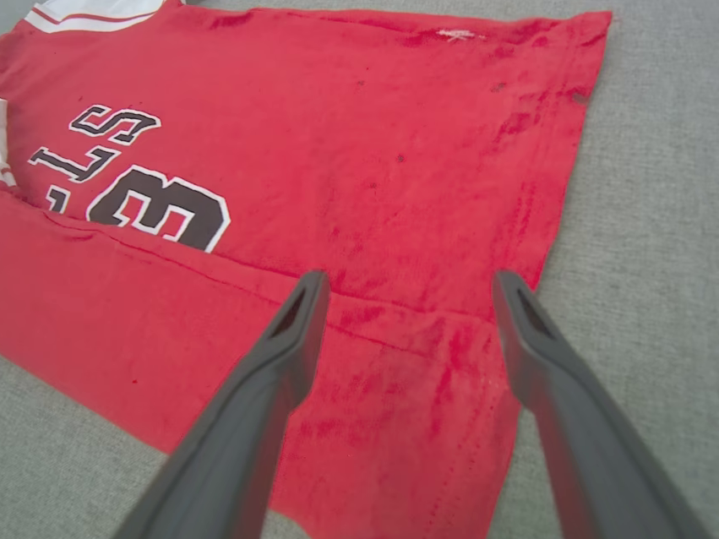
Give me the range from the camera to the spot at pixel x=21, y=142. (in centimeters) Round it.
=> about 28 cm
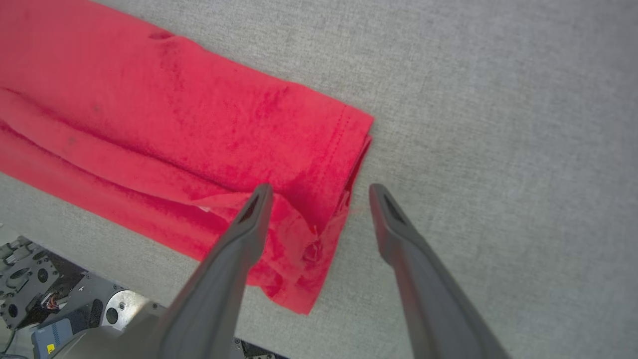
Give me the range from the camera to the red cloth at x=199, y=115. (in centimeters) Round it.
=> about 14 cm
